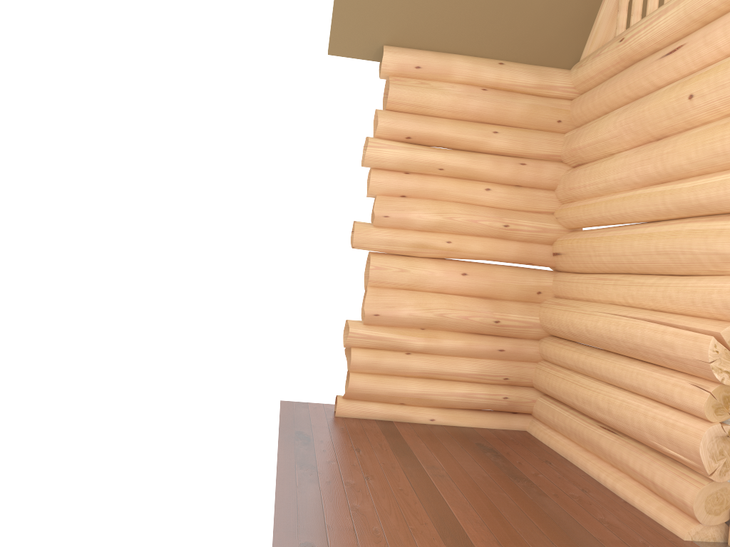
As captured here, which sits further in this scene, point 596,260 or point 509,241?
point 509,241

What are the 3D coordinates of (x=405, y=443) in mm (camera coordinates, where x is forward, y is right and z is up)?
(6539, 424, -1759)

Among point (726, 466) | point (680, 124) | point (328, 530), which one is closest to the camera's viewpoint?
point (328, 530)

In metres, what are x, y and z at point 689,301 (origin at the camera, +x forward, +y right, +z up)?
(5.04, 2.59, -0.22)

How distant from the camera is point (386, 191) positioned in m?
7.42

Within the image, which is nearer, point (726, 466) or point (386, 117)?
point (726, 466)

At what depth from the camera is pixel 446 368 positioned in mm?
7533

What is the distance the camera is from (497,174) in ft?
24.4

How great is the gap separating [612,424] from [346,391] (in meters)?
2.93

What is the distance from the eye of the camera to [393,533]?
13.9 ft

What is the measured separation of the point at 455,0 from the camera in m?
7.08

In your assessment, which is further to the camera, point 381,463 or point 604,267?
point 604,267

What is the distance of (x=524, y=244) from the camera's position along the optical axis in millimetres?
7659

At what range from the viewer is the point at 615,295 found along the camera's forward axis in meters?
6.20

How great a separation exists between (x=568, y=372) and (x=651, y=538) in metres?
2.51

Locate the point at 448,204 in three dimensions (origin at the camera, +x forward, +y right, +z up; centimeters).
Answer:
(749, 98, 82)

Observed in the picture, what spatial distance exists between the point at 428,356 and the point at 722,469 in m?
3.53

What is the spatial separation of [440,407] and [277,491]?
10.6ft

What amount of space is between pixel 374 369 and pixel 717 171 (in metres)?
4.13

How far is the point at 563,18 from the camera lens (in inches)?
285

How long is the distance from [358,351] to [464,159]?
2572 millimetres

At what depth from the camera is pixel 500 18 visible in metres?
7.22

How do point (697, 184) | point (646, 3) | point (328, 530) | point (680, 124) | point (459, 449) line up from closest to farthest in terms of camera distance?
1. point (328, 530)
2. point (697, 184)
3. point (680, 124)
4. point (459, 449)
5. point (646, 3)
